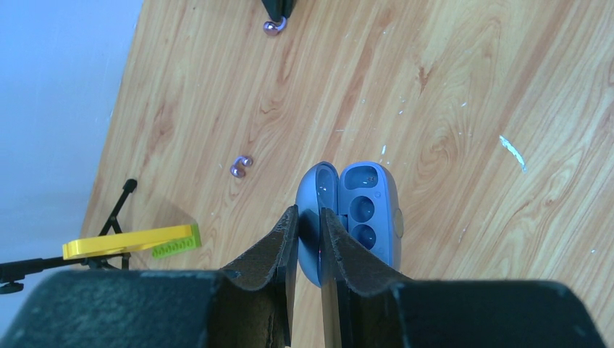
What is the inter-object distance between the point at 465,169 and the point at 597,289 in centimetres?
12.0

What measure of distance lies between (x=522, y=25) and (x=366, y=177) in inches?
8.20

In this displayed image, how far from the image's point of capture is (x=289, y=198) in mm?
354

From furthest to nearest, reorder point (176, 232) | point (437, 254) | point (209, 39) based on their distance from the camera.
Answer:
1. point (209, 39)
2. point (176, 232)
3. point (437, 254)

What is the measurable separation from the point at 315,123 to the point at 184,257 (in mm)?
269

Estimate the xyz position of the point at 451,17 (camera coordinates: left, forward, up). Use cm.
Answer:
(-12.3, 27.5, 14.1)

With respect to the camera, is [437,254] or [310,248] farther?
[437,254]

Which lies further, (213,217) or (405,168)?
(213,217)

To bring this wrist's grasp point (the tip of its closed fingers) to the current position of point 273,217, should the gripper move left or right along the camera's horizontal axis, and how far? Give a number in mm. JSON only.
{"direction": "left", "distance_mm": 44}

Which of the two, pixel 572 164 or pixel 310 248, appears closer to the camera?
pixel 310 248

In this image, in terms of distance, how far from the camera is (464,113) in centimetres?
26.6

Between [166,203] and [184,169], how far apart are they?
6.2 cm

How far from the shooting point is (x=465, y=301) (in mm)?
33

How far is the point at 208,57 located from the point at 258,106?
12.4cm

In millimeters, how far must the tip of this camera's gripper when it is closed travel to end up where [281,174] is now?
216

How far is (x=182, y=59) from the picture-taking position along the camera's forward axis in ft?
1.520

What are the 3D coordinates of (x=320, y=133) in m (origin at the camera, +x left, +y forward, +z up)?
(-0.008, 0.338, 0.047)

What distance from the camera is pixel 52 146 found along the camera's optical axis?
507 mm

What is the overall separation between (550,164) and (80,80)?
2.085 feet

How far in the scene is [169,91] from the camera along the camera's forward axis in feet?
1.557

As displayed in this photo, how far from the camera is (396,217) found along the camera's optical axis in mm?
152

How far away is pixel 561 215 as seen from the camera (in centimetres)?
23.0

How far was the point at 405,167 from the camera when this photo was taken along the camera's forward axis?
11.43 inches

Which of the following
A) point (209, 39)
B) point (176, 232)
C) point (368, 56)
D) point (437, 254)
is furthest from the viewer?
point (209, 39)

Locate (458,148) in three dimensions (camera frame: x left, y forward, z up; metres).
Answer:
(-0.125, 0.268, 0.024)

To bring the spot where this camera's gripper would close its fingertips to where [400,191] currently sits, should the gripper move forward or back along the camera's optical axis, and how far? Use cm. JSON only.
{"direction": "forward", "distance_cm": 14.2}

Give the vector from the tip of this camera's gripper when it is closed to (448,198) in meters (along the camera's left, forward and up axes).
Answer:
(-0.119, 0.121, -0.001)
